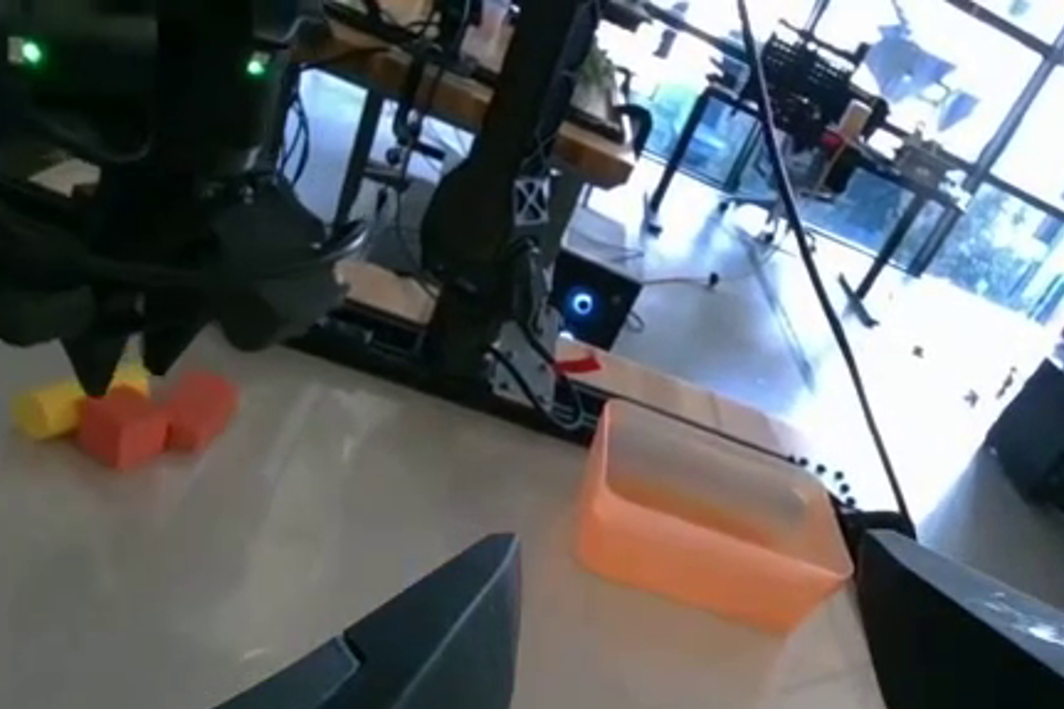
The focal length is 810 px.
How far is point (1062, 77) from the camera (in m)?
4.09
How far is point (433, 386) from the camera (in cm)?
61.5
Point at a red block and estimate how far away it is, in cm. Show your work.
Pixel: (122, 436)
Edge pixels: (104, 463), (139, 394)
Size in the image = √((139 − 104)² + (463 − 394)²) = 77 px
Real size ≈ 4.1 cm
Distance from the camera = focal length × real size / size in the image = 810 × 4.1 / 77 = 43.1 cm
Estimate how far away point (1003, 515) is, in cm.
295.4
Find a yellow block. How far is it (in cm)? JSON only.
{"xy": [43, 411], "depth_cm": 41.3}
